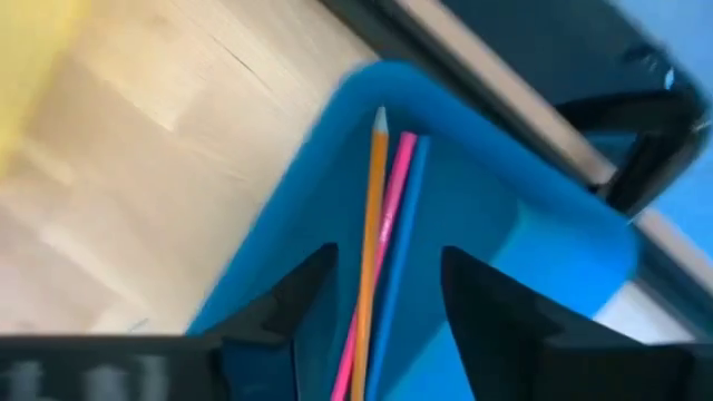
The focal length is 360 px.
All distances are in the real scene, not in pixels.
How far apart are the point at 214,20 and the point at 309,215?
0.11 m

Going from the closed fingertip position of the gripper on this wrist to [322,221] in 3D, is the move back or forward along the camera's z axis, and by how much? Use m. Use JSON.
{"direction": "forward", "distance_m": 0.082}

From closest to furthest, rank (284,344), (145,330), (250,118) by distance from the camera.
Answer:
(284,344) < (250,118) < (145,330)

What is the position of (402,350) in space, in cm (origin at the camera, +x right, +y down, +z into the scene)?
(2.7, 8.4, 20.2)

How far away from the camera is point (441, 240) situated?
191 mm

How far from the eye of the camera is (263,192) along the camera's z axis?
0.19m

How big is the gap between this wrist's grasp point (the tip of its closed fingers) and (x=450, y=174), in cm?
9.0

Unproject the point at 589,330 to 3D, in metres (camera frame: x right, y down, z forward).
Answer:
(0.038, 0.021, 0.058)

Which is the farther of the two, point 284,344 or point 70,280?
point 70,280

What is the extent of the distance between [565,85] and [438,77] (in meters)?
0.07

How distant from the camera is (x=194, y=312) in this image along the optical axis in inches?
8.07

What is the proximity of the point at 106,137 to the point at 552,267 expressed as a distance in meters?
0.23

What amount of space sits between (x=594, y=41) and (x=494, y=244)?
112 millimetres

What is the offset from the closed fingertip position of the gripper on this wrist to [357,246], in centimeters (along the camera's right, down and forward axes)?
(-1.0, 0.6, 8.5)

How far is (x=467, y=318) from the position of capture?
83 mm

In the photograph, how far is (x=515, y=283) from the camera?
0.08m

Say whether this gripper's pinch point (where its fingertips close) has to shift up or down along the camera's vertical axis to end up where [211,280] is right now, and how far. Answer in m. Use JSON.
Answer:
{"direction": "down", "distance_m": 0.026}

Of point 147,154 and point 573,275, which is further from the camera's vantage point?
point 147,154

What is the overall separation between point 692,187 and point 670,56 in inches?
2.74

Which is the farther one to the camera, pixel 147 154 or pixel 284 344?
pixel 147 154

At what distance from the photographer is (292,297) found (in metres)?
0.07

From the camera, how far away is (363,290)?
18.2cm

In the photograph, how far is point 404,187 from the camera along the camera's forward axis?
0.609 ft

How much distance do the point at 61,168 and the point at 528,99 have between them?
9.46 inches

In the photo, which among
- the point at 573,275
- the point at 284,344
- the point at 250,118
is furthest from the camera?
the point at 250,118

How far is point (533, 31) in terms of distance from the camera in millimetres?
173

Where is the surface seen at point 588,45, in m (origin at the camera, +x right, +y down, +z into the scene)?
(0.116, -0.077, 0.177)
